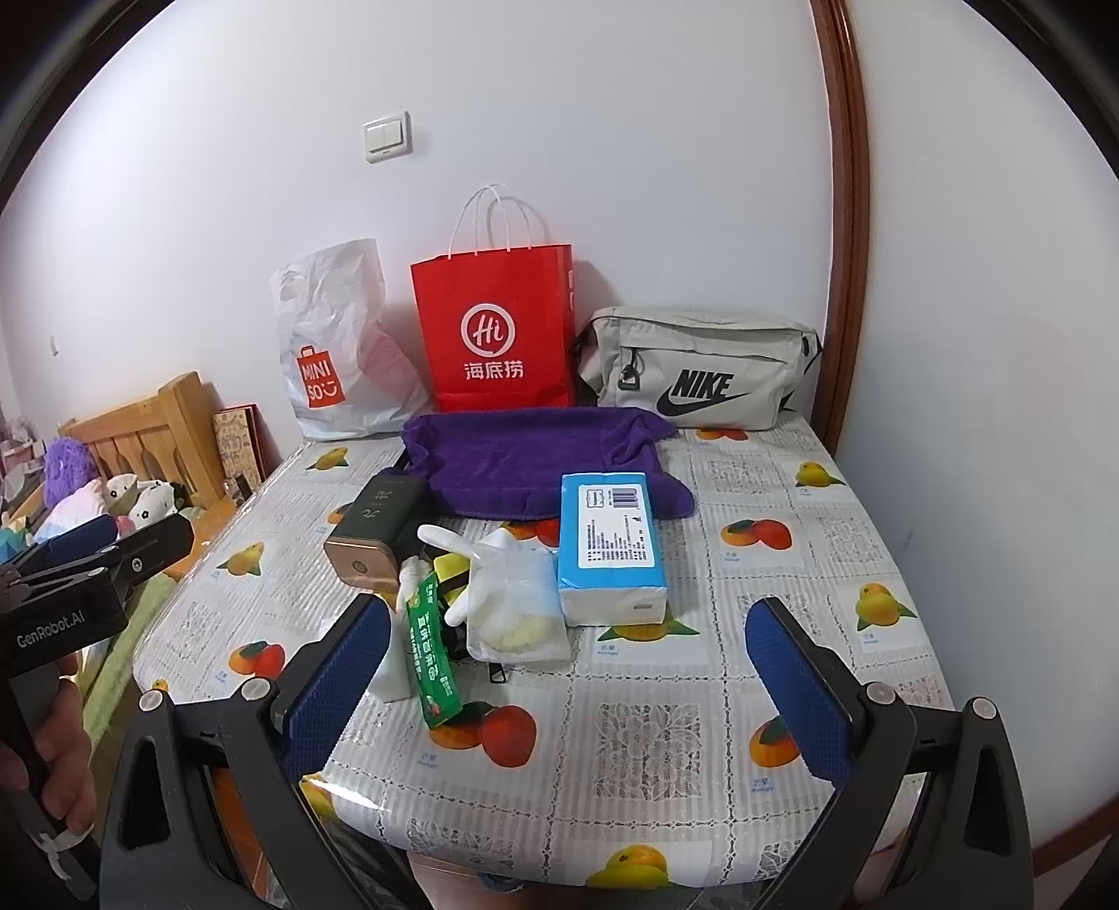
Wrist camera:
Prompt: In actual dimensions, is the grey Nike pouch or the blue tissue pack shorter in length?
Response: blue tissue pack

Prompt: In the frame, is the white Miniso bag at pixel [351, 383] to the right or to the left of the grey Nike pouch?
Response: left

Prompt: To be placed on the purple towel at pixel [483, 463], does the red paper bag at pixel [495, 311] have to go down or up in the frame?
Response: down

